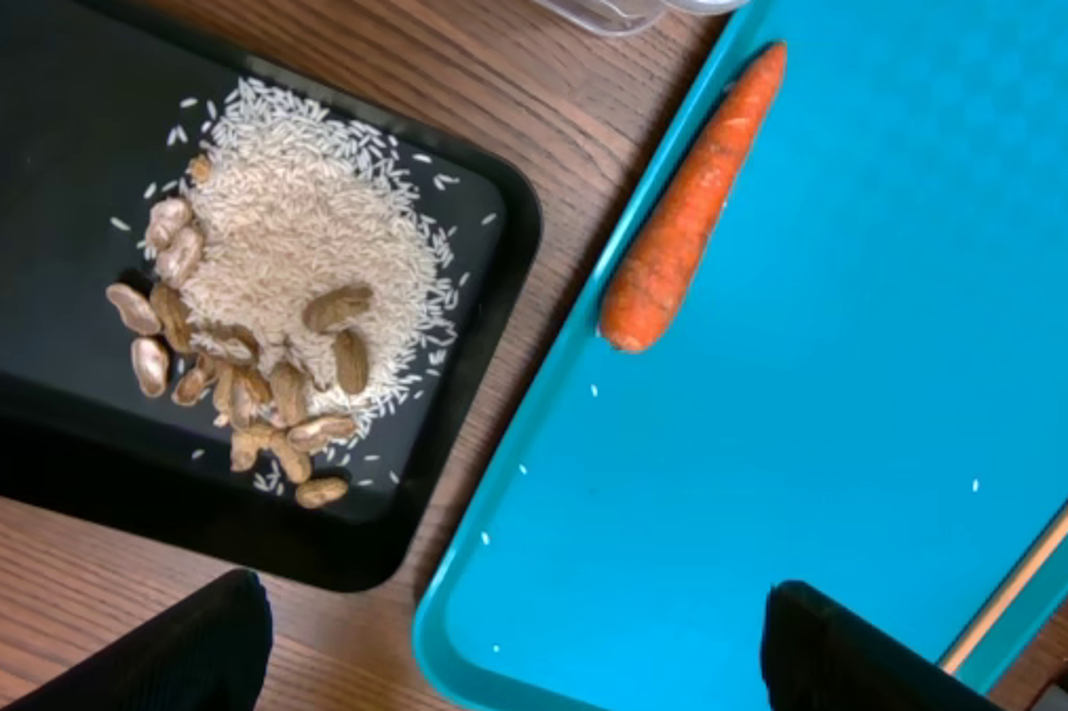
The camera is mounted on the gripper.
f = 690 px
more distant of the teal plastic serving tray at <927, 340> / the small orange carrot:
teal plastic serving tray
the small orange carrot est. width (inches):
0.9
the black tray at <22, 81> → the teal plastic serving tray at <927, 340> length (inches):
15.0
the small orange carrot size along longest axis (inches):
4.7
